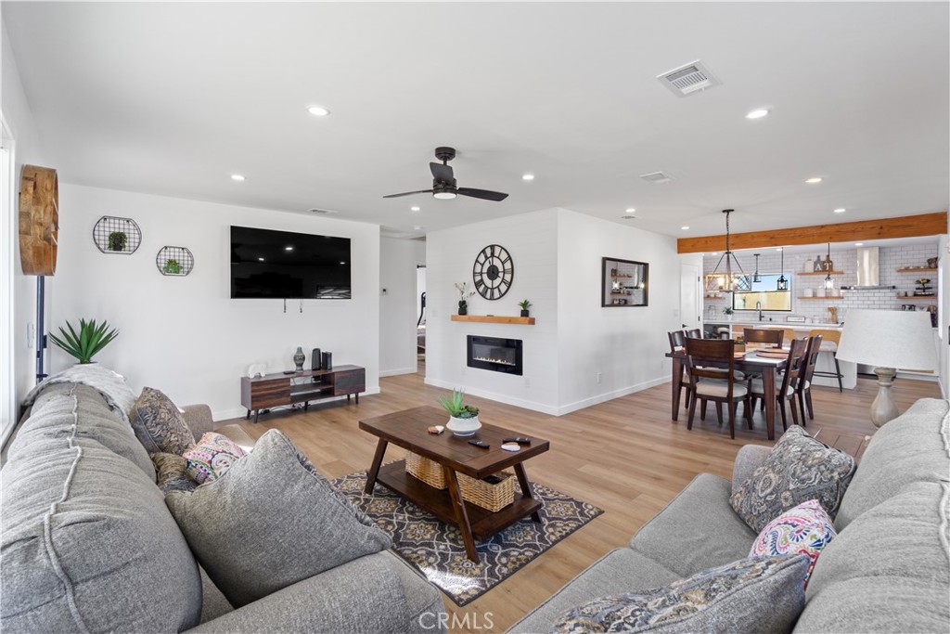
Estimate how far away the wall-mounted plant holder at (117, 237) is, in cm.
384.5
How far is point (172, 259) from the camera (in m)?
4.093
